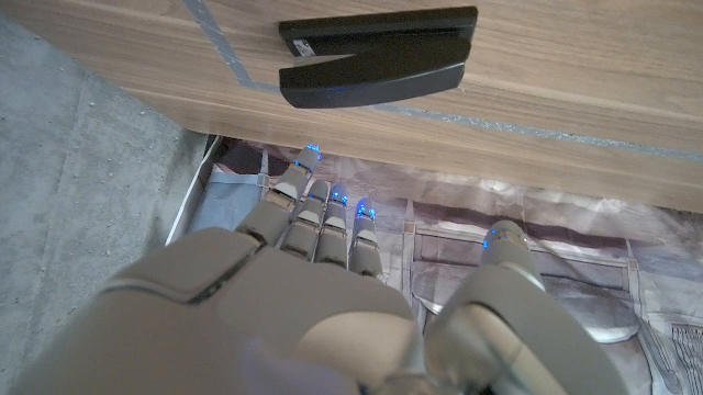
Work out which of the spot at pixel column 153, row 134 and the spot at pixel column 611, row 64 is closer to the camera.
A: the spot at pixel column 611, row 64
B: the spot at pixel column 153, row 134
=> A
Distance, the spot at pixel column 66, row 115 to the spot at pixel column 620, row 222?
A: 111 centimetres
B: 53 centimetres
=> A
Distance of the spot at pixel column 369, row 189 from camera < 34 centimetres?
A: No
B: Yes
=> A
